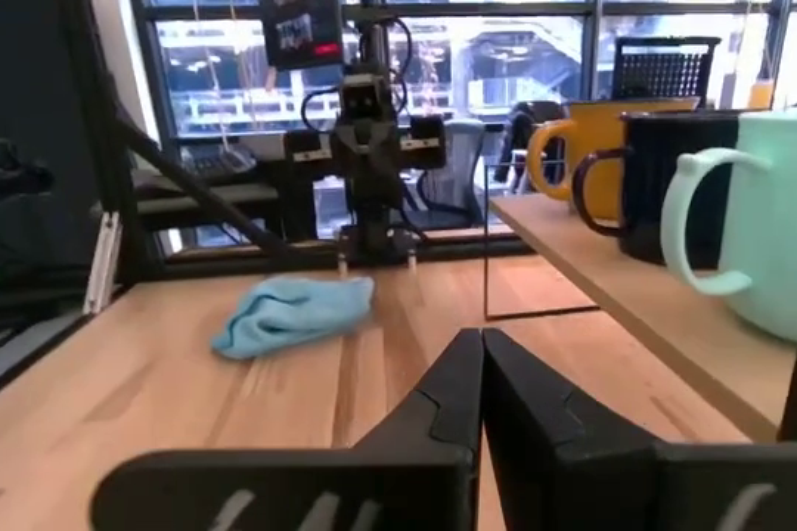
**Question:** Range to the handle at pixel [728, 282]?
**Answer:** I'd estimate 0.200m.

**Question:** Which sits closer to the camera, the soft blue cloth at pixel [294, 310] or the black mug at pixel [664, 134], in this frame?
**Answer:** The black mug is closer to the camera.

